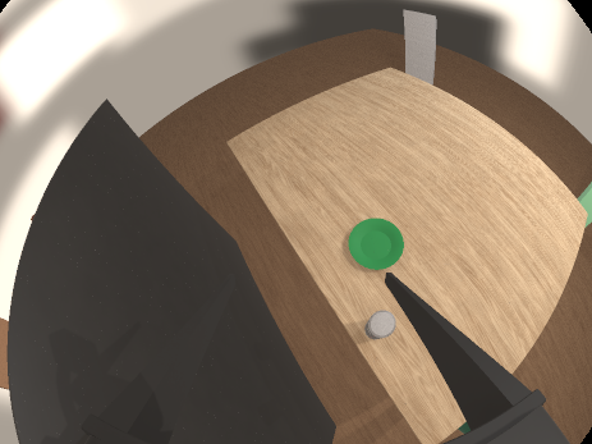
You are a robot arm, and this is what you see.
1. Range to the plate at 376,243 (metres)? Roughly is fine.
approx. 0.58 metres
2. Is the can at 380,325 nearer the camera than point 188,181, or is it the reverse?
the can at 380,325
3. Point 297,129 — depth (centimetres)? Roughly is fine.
approx. 93 centimetres
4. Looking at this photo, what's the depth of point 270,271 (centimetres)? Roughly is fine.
approx. 142 centimetres
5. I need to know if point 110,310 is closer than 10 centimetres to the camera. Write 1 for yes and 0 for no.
0
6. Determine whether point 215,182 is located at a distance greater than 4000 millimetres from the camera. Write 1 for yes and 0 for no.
0
